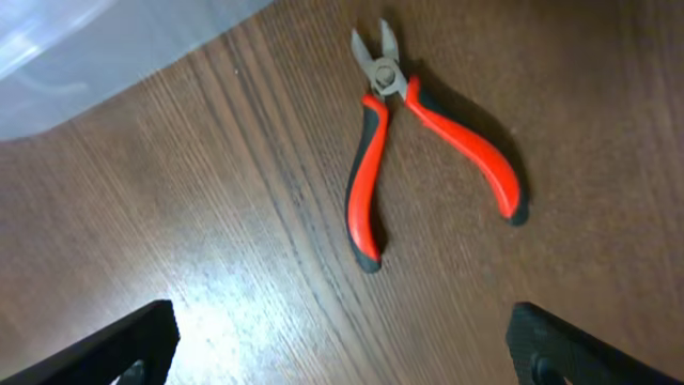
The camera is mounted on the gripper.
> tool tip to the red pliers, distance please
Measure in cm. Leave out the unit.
10
